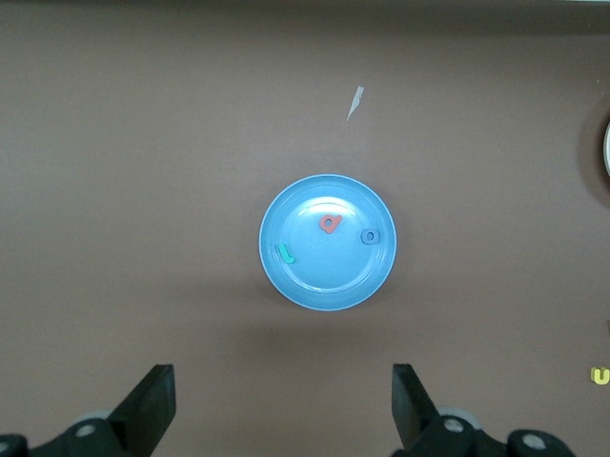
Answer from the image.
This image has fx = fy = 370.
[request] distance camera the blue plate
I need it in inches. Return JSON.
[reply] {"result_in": 21.8}
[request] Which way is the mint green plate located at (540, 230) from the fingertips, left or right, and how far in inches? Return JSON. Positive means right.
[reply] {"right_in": null}
